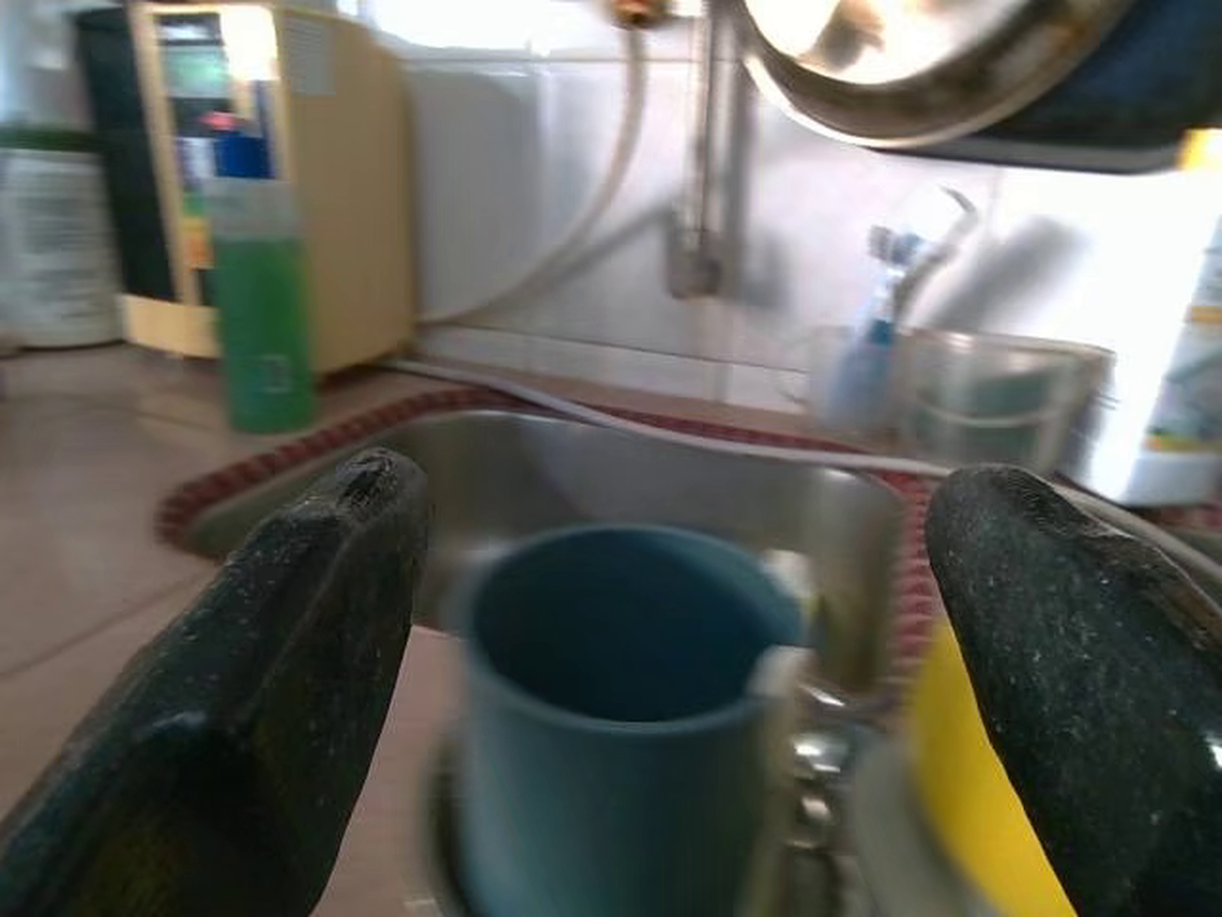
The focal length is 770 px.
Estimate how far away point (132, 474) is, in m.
0.458
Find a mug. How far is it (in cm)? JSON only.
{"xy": [613, 759], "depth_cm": 14.0}
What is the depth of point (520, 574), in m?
0.188
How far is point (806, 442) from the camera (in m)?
0.579
